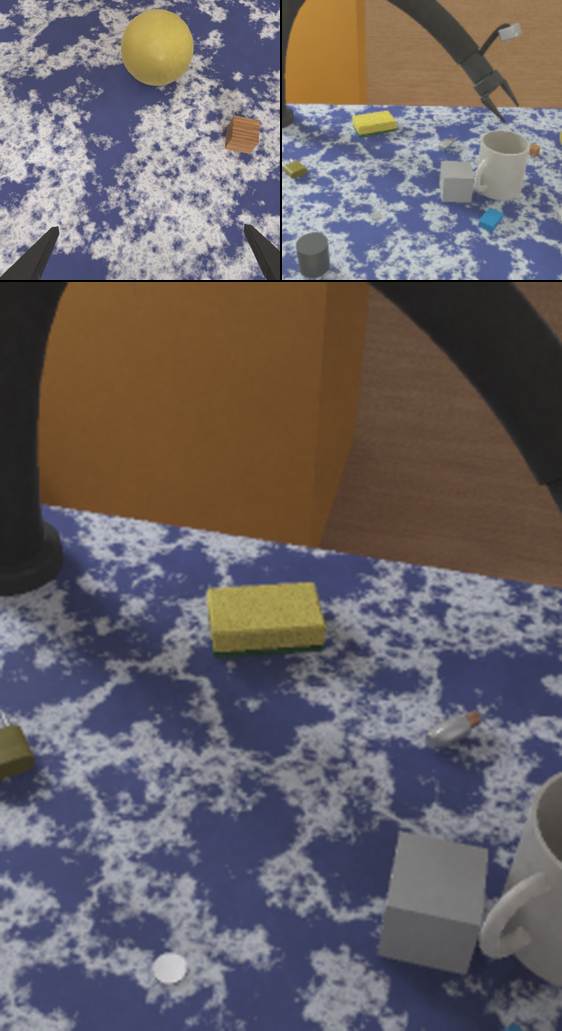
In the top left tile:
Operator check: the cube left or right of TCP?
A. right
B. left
A.
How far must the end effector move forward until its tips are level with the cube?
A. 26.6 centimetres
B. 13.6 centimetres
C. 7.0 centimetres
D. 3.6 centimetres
C.
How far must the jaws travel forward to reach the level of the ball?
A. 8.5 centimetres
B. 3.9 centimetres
A.
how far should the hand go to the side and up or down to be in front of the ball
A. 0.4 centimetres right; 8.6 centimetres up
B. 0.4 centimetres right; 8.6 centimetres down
A.
